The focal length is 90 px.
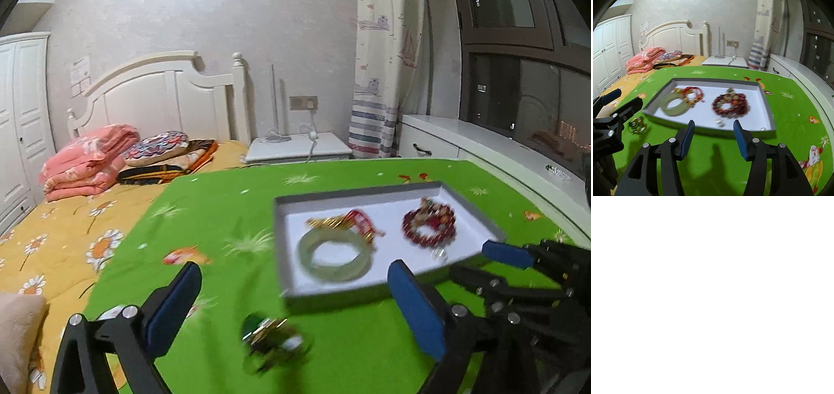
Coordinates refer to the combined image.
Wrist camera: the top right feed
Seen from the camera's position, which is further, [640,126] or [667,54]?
[667,54]

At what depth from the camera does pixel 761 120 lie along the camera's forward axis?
0.620 ft

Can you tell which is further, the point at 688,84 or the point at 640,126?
the point at 688,84

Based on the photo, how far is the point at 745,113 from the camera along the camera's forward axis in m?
0.21

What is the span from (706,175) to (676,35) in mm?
1660

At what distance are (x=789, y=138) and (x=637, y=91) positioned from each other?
21.53 inches

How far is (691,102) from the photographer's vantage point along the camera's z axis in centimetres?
23.0

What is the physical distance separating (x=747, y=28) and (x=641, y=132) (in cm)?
148.2

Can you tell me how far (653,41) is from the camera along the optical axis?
4.018ft

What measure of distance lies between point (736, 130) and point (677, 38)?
161.1 cm

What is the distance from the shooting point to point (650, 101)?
20.7 cm

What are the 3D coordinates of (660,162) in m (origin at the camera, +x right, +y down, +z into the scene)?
(-0.099, 0.114, 0.120)

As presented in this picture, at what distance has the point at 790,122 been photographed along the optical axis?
0.568 ft

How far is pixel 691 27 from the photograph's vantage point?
3.534 feet

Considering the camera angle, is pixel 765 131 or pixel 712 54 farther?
pixel 712 54

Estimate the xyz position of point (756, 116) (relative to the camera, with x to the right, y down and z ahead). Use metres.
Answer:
(0.100, 0.039, 0.200)

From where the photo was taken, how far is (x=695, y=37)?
114.6cm
